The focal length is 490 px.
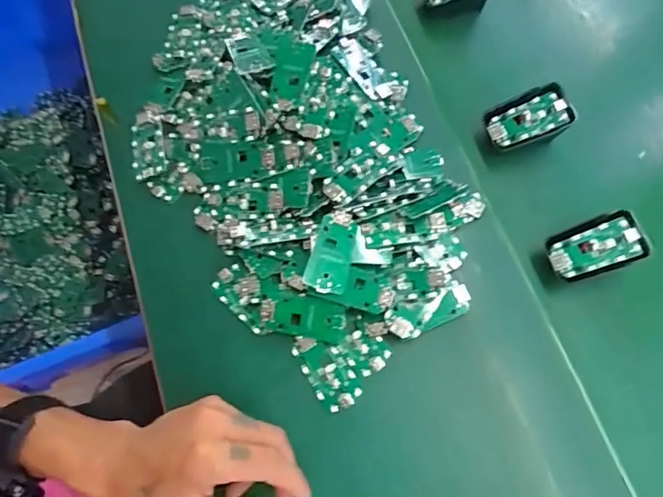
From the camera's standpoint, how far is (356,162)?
401 mm

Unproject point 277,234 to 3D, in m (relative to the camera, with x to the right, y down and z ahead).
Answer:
(-0.042, -0.011, 0.385)

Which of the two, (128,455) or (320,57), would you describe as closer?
(128,455)

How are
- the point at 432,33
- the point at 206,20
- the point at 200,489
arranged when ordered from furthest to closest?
the point at 432,33, the point at 206,20, the point at 200,489

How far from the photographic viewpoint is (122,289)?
2.473 ft

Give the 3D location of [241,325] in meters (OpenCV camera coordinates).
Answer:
(-0.073, 0.062, 0.398)

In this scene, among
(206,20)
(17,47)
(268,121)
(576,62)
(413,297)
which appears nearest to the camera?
(413,297)

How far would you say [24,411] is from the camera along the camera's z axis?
34.6cm

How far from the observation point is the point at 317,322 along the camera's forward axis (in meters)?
0.374

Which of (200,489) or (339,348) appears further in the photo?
(339,348)

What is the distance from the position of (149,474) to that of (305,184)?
0.756 feet

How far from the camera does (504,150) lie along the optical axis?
1.394ft

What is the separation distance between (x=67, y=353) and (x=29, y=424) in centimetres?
29.9

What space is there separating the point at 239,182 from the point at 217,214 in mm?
32

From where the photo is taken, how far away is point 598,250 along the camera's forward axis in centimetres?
38.1

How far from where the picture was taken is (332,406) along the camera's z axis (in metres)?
0.360

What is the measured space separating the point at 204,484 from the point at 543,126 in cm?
37.3

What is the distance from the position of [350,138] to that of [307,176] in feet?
0.165

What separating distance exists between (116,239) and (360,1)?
0.529 metres

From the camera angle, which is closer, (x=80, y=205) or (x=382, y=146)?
(x=382, y=146)

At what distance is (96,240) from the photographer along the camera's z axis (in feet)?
2.564

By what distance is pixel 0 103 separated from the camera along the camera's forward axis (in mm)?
924

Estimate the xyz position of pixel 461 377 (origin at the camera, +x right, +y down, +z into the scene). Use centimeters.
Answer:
(9.6, 9.5, 36.1)
